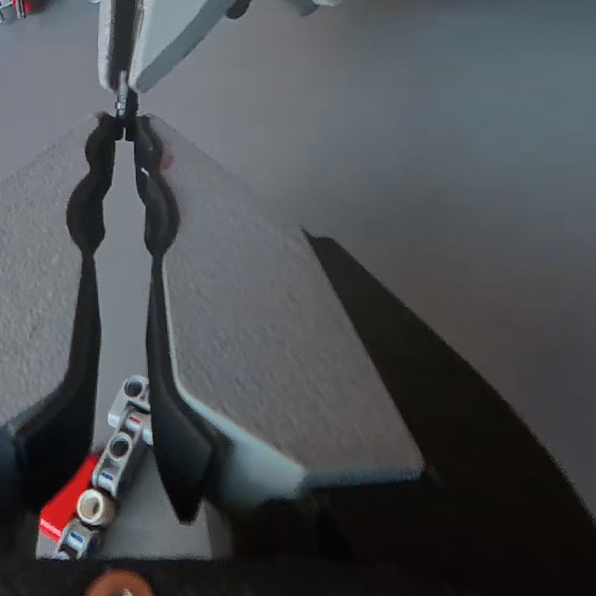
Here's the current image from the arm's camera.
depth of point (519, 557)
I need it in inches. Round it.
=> 3in
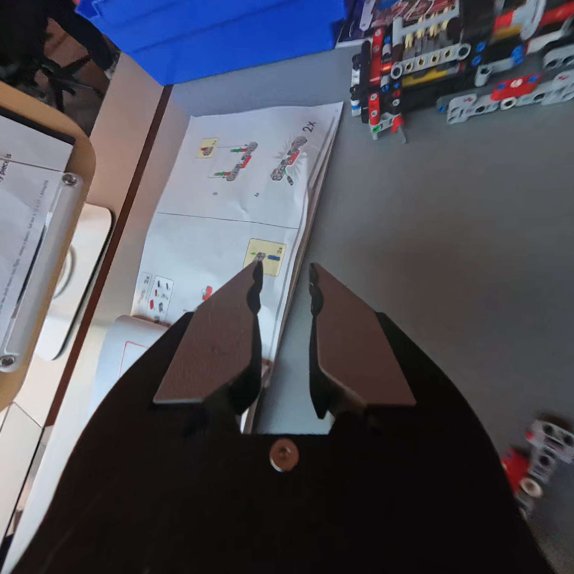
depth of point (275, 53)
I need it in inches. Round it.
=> 11in
